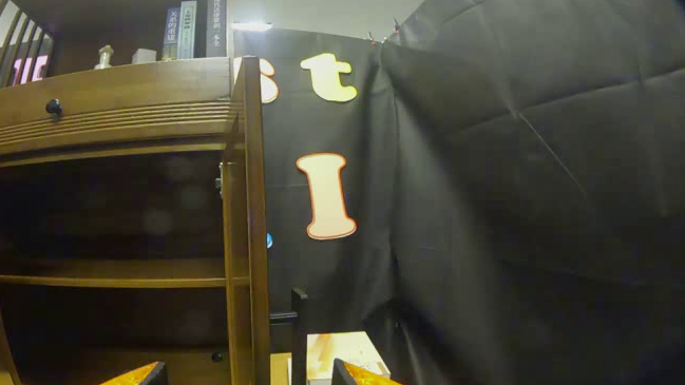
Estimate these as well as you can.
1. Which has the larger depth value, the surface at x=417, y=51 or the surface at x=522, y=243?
The surface at x=417, y=51 is deeper.
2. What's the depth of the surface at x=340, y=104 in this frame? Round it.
Depth: 1.3 m.
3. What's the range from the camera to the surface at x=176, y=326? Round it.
Close to 0.8 m.
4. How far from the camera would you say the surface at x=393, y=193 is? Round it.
It's roughly 1.2 m from the lens.
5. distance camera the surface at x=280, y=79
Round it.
I'd estimate 1.2 m.
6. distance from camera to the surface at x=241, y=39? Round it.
1.2 m from the camera.
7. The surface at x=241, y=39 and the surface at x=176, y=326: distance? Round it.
About 1.2 m, straight-line.
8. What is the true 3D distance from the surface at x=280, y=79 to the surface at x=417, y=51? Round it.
approx 0.5 m
